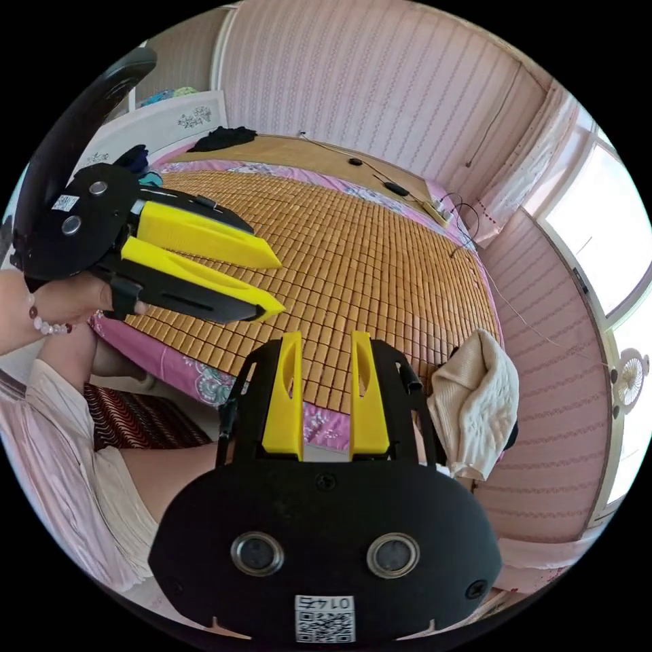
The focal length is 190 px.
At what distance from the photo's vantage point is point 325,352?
16.77 inches

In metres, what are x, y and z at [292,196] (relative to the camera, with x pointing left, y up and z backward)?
(0.152, 0.585, -0.686)

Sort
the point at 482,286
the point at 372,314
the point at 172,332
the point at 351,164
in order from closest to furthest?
the point at 172,332, the point at 372,314, the point at 482,286, the point at 351,164

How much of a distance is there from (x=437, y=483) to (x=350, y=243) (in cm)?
67.4

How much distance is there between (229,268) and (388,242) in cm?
57.4

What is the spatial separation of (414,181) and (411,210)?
2.409 feet

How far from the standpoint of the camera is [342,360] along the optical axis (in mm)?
428

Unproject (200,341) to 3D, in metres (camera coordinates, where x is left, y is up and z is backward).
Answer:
(0.284, -0.018, -0.371)

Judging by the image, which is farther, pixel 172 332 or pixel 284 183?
pixel 284 183

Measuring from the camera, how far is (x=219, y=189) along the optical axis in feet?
2.095

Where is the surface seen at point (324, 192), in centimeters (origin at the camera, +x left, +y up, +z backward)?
(1.7, 66.2, -75.4)

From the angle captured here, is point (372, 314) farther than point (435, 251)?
No

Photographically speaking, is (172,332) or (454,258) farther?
(454,258)

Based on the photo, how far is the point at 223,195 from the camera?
0.623 metres

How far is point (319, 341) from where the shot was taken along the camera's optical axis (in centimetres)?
43.5

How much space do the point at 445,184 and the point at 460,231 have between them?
1.037 metres

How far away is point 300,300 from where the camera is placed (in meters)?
0.467

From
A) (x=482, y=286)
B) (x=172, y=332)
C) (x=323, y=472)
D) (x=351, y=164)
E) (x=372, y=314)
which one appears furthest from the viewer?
(x=351, y=164)

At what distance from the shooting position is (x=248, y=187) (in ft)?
2.222

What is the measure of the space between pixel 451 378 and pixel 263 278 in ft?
1.749

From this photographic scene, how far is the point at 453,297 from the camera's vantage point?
2.056 feet

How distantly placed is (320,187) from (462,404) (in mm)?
1038

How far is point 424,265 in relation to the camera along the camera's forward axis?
663 millimetres
